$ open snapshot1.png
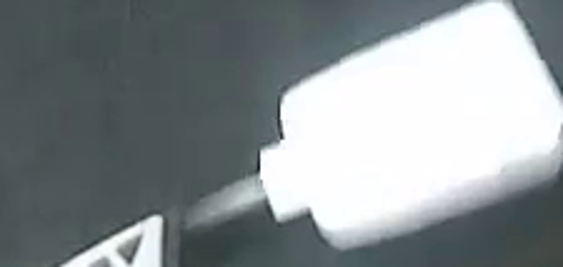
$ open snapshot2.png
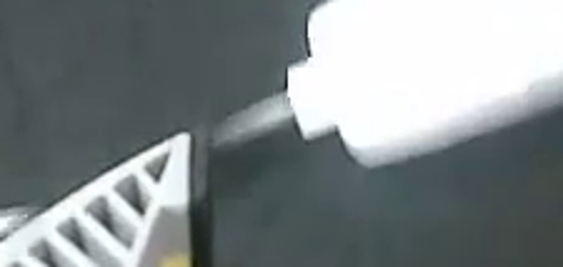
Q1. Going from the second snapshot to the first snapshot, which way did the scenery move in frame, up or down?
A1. Down.

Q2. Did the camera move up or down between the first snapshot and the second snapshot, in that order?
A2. Down.

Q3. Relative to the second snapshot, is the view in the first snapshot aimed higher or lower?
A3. Higher.

